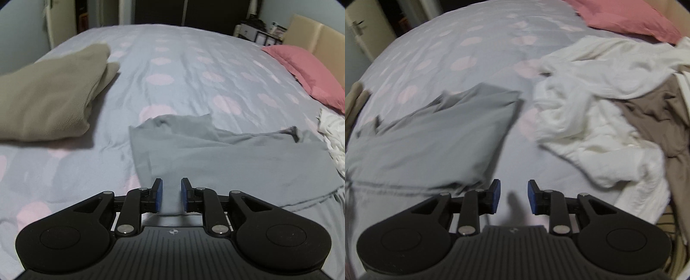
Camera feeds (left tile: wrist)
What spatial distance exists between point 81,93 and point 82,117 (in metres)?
0.048

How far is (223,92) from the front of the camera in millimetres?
396

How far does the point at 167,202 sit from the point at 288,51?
1.215 m

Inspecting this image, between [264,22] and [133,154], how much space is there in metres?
2.410

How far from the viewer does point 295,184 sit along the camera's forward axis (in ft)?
0.746

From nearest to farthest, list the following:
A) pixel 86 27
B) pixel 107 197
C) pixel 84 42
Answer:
pixel 107 197
pixel 84 42
pixel 86 27

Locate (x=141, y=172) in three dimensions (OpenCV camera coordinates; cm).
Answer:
(-4.4, 3.8, 21.2)

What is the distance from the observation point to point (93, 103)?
0.301m

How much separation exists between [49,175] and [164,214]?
18.4cm

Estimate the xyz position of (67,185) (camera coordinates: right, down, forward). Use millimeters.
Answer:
(-154, 58, 188)

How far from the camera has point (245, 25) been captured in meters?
1.381

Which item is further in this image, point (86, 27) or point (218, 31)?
point (86, 27)

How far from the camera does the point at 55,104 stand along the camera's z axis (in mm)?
203

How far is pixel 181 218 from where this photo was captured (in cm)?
17.7

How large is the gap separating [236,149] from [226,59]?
1.692 ft

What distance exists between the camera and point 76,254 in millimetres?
38

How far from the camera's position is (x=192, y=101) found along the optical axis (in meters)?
0.345

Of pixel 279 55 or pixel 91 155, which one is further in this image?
pixel 279 55

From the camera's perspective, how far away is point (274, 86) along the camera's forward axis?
0.512 m

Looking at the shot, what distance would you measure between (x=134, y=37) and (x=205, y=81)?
22.05 inches

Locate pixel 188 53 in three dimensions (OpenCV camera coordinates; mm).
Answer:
(55, -362, 572)

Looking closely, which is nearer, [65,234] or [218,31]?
[65,234]

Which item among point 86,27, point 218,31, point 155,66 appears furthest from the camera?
point 86,27
